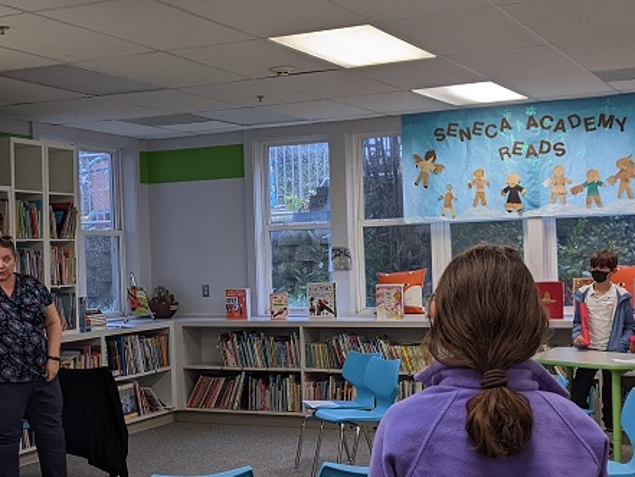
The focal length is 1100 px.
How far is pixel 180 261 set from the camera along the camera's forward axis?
34.0 feet

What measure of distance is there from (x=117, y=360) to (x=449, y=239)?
9.84ft

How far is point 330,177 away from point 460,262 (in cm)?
810

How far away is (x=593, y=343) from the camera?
752 cm

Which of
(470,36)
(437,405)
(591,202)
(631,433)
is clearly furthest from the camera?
(591,202)

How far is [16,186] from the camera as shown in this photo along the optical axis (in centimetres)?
781

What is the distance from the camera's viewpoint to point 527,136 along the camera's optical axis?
907 centimetres

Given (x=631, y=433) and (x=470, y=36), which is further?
(x=470, y=36)

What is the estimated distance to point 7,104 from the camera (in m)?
7.94

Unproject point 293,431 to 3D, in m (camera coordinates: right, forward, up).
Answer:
(-0.21, 9.07, -1.60)

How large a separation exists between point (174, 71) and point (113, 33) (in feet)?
3.93

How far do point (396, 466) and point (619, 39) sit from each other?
522cm

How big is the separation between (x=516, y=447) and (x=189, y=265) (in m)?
8.77

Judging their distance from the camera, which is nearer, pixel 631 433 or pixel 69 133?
pixel 631 433

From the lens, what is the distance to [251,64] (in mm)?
6744

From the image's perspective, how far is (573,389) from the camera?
7637 millimetres

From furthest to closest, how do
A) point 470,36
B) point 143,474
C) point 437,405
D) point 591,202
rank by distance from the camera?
point 591,202
point 143,474
point 470,36
point 437,405

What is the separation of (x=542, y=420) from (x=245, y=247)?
8.44 meters

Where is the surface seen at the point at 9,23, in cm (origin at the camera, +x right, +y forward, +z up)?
(-150, 529, 105)

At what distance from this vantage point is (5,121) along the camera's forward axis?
27.8 feet

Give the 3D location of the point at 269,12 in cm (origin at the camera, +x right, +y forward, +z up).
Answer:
(-24, 534, 108)

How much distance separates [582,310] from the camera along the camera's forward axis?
754 cm

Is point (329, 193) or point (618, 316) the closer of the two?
point (618, 316)
